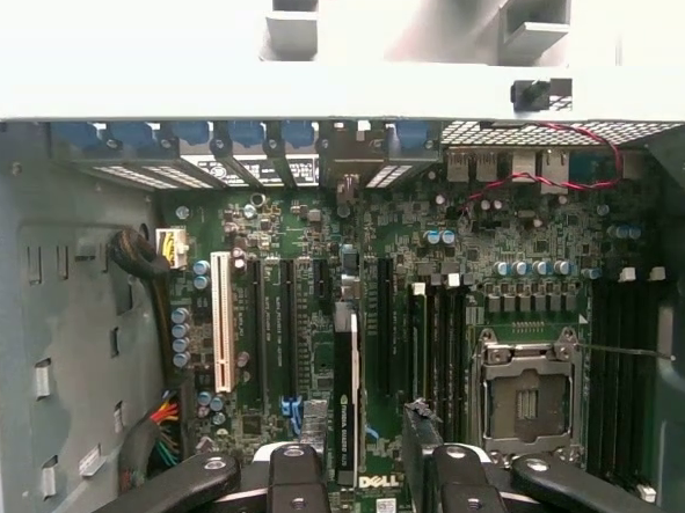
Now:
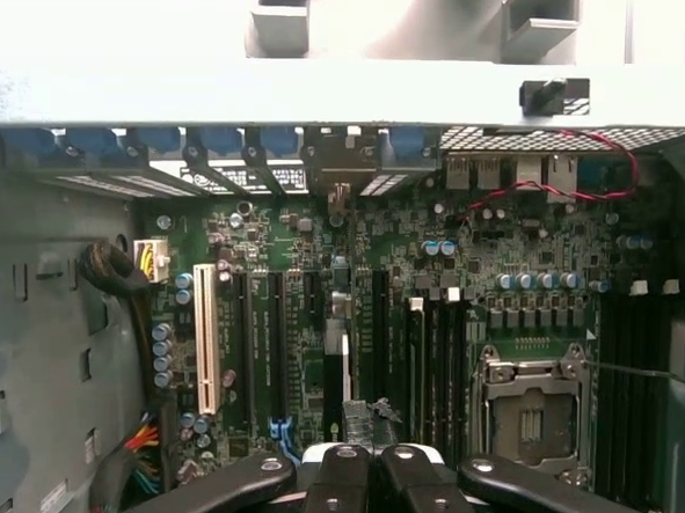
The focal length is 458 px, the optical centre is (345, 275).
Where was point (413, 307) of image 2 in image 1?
[415, 292]
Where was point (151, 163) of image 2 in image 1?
[181, 155]
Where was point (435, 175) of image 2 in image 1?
[436, 168]
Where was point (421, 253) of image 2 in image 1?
[423, 241]
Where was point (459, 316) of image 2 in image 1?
[459, 301]
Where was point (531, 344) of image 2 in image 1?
[527, 328]
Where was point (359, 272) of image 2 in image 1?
[366, 259]
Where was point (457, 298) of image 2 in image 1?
[457, 283]
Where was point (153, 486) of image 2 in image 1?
[173, 459]
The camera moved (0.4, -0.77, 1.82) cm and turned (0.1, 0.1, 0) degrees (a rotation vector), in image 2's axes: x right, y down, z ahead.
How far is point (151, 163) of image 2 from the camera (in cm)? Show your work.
Match in image 1: (181, 155)
Lens distortion: small
Corrected for the turn = (181, 155) rotated by (-0.1, -0.1, 0) degrees = (180, 156)
Parallax in x = 180 - 151 = 29 px
Pixels from centre = 180 - 345 = -165 px
Depth = (focal length * move right - pixels from centre * move ahead) / parallax = (458 * 0.4 - (-165) * 1.82) / 29 = (183.2 - (-300.3)) / 29 = 483.5 / 29 = 16.7 cm
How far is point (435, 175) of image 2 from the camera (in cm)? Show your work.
Match in image 1: (436, 168)
Lens distortion: small
Corrected for the turn = (436, 168) rotated by (-0.1, -0.1, 0) degrees = (435, 169)
Parallax in y = 169 - 175 = -6 px, too small to triangulate
Depth ~ 26.4 cm
